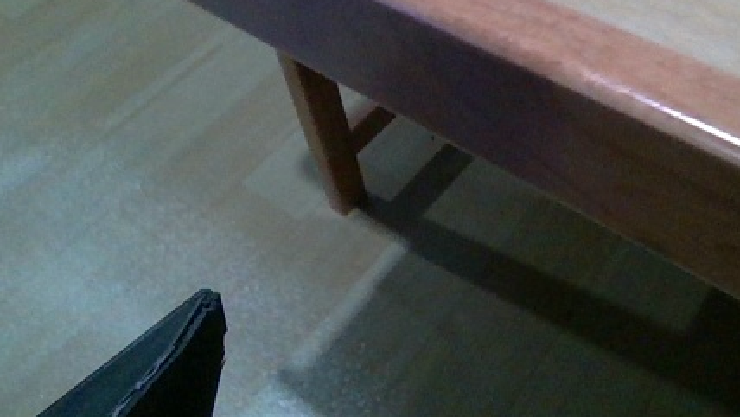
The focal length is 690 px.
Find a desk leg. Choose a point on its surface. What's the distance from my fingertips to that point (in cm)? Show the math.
Where the fingertips would meet: pixel (497, 316), depth ≈ 10.0 cm
Desk leg: pixel (317, 101), depth ≈ 82.7 cm
Forward = object depth − fingertip depth = 82.7 − 10.0 = 72.7 cm
Right of the fingertips ≈ -15.9 cm
Down from the fingertips ≈ -9.6 cm
Straight-line distance = √(forward² + right² + down²) = √(72.7² + (-15.9)² + (-9.6)²) = 75.0 cm
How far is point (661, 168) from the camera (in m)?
0.131
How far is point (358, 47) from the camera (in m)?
0.176
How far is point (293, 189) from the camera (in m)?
0.986
